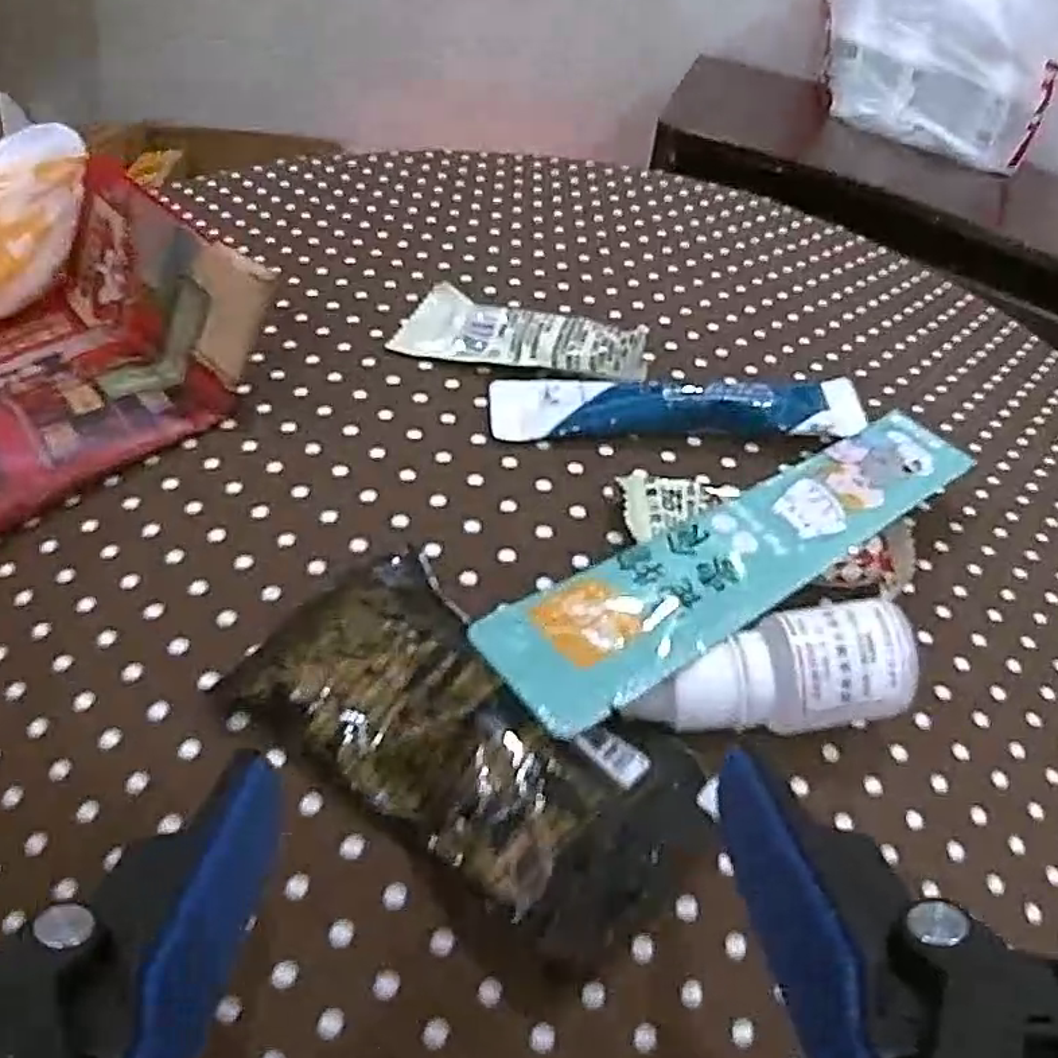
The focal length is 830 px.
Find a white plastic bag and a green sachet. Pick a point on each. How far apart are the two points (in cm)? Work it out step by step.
White plastic bag: pixel (932, 26), depth ≈ 63.0 cm
Green sachet: pixel (516, 339), depth ≈ 24.4 cm
Gap in the image plane ≈ 64.0 cm
Depth gap = 63.0 − 24.4 = 38.6 cm
Total distance = √(gap in the image plane² + depth gap²) = √(64.0² + 38.6²) = 74.7 cm
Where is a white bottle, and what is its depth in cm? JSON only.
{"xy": [810, 664], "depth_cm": 14.8}
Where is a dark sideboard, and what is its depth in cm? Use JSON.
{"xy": [957, 216], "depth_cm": 59.4}
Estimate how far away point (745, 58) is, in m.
0.89
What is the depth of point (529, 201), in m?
0.33
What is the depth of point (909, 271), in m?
0.33
